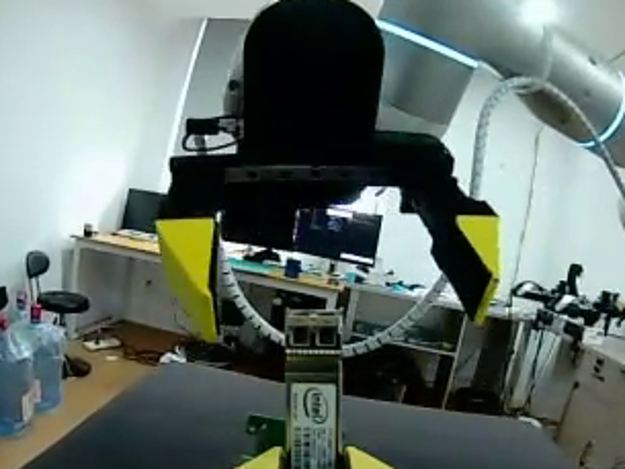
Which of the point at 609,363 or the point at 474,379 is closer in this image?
the point at 609,363

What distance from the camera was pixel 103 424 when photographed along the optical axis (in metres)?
0.437

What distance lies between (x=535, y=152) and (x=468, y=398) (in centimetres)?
186.4

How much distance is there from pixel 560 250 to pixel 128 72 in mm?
3469

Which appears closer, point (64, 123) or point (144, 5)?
point (64, 123)

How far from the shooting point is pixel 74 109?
240.4 centimetres

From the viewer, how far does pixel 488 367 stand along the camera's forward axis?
8.805 feet

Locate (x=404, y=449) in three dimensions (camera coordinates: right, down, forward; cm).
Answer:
(12.8, 29.1, 52.7)

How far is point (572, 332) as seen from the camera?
6.252ft

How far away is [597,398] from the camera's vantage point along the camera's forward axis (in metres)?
1.588

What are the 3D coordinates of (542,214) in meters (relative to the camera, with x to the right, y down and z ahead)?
(1.701, -0.195, 2.894)

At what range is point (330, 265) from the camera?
9.529ft

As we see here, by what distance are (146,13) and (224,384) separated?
10.440 ft

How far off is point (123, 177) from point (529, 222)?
308.6cm

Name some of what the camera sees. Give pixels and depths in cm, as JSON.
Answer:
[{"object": "optical module", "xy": [314, 414], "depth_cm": 10.6}]

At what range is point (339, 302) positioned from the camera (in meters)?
2.567

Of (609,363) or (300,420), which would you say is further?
(609,363)

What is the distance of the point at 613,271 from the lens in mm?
2733
